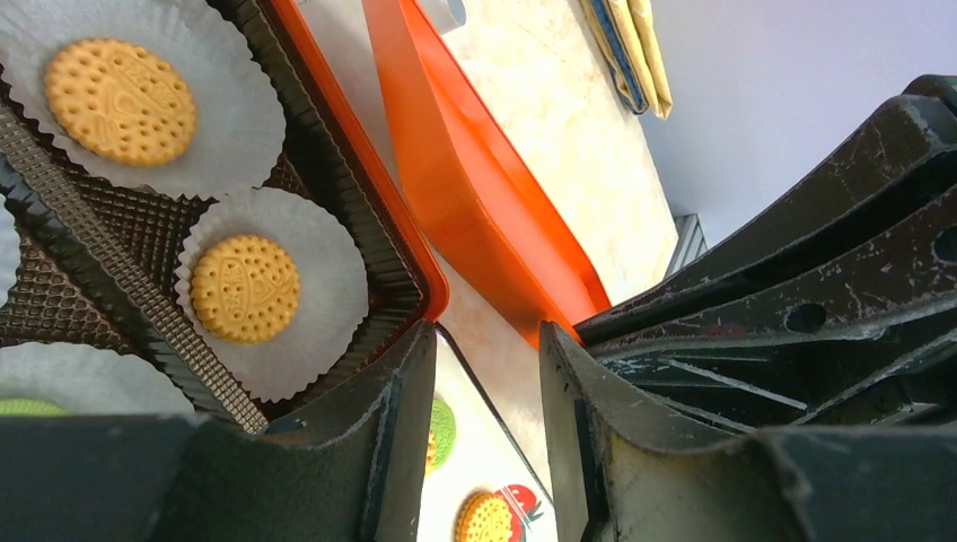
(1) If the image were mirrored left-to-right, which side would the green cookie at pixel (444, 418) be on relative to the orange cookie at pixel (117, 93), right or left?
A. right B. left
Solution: B
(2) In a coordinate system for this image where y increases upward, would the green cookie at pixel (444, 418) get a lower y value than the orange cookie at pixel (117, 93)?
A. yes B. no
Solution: A
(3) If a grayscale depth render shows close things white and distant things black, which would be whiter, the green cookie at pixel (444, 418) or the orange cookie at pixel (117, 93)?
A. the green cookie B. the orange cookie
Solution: B
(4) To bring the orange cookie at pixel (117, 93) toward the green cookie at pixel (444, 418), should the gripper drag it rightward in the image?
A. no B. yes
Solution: B
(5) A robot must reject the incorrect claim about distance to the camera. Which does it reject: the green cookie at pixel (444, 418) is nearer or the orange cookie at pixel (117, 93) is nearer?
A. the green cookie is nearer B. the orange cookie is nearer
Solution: A
